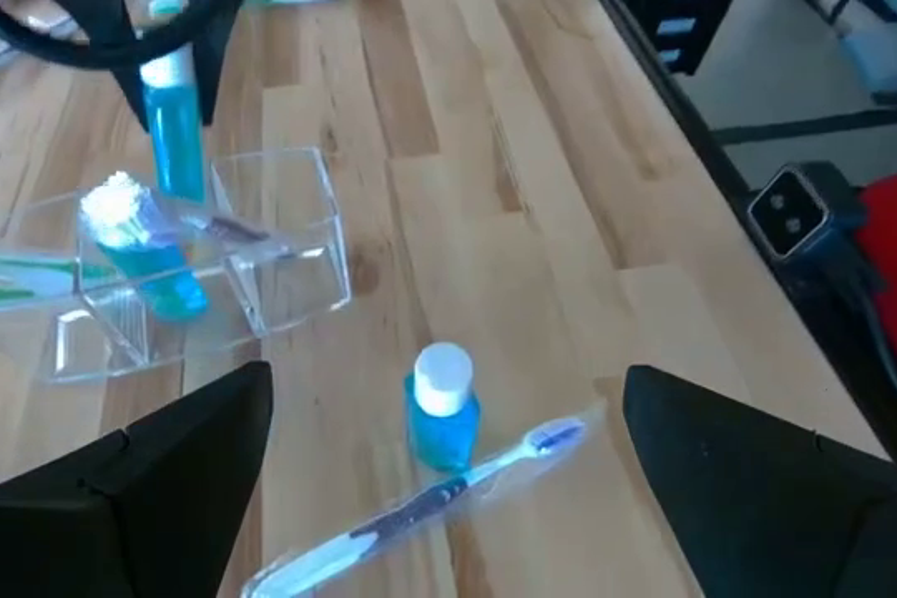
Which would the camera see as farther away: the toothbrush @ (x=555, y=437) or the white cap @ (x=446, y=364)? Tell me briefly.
The toothbrush lies farther out.

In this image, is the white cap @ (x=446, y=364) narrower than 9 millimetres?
no

